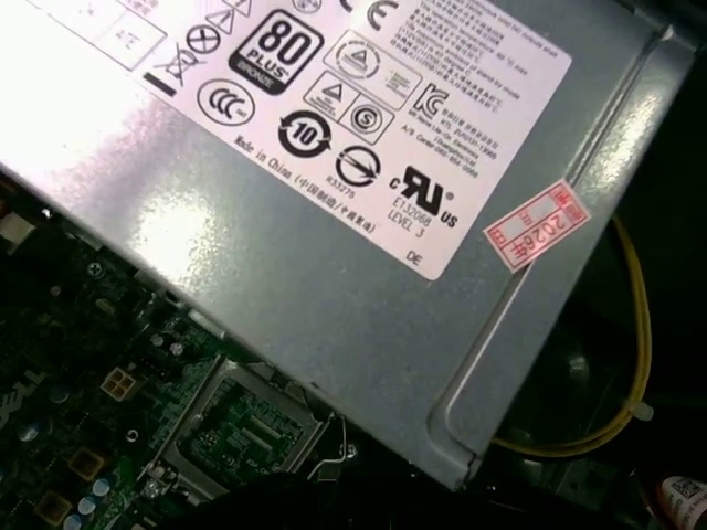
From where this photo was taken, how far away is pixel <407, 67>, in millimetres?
62 mm.

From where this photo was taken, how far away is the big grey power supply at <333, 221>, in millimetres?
56 mm.

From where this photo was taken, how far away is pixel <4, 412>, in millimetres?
171 mm.

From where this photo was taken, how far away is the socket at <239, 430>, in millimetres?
181 mm.

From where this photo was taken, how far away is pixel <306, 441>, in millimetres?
183 mm.

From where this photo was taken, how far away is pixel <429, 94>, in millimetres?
61 mm.

